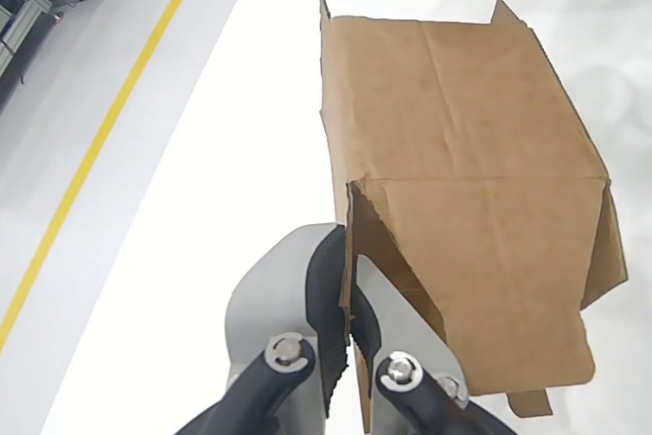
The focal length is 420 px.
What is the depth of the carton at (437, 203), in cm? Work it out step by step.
Actual span ~ 8.6 cm
Endpoints: (340, 221), (607, 174)
Span in pixels = sqrt((607 - 340)**2 + (221 - 174)**2) = 271 px
Distance from the camera = focal length * actual span / span in pixels = 420 * 8.6 / 271 = 13.3 cm
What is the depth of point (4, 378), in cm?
156.6
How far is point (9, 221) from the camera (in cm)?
191.0
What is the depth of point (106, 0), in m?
2.28
